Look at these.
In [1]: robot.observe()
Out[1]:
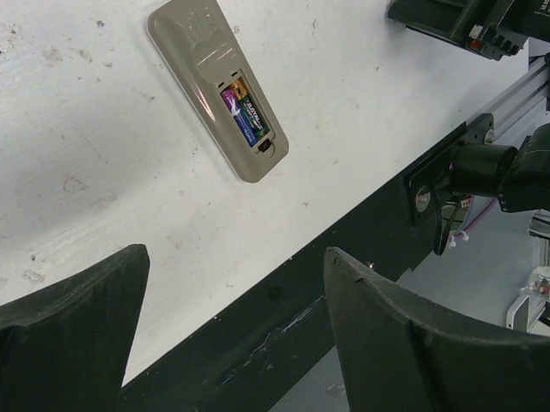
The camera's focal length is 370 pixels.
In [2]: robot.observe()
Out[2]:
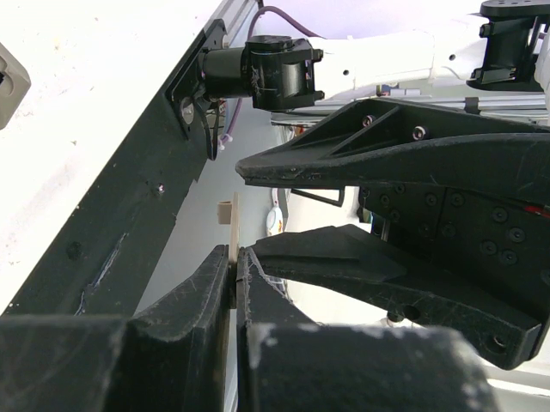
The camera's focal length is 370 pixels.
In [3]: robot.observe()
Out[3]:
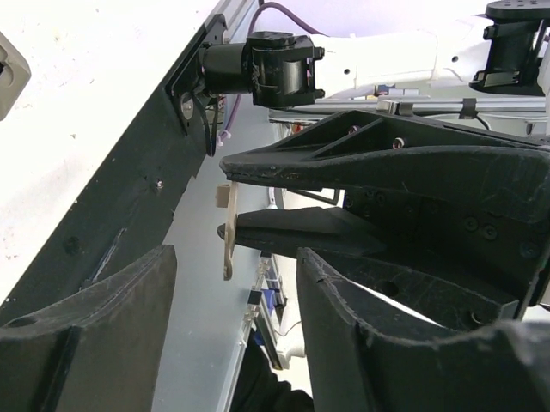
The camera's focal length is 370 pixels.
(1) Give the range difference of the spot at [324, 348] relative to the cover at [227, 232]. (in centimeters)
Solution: Something like -6.6 centimeters.
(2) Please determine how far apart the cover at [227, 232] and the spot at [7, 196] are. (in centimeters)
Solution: Straight line: 16.5 centimeters.
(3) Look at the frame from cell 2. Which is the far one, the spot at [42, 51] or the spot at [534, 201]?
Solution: Farther: the spot at [42, 51]
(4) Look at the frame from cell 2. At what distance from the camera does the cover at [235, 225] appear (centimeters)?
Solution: Estimated at 14.8 centimeters.
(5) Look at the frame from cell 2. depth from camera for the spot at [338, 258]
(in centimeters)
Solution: 17.3 centimeters or so.
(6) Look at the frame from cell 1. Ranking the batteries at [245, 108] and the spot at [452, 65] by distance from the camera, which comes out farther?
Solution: The spot at [452, 65] lies farther out.
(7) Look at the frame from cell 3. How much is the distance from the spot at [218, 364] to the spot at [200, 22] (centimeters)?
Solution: The distance is about 53.6 centimeters.
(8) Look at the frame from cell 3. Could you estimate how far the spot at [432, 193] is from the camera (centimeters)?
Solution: Roughly 14.3 centimeters.
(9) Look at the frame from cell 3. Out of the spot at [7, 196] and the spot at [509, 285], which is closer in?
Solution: The closer one is the spot at [509, 285].
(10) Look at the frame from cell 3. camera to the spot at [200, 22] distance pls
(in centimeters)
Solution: Maybe 47.4 centimeters.
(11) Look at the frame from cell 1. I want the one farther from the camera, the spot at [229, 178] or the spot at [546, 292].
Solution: The spot at [546, 292], I'd say.
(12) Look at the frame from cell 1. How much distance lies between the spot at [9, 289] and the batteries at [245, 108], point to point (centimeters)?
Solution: Straight line: 18.6 centimeters.
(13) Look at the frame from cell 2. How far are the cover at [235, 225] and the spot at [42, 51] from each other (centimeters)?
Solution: It's about 21.5 centimeters.
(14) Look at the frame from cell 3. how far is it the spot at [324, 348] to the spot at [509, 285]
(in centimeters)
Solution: Looks like 9.0 centimeters.
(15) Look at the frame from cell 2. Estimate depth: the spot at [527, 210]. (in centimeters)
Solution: 14.3 centimeters.
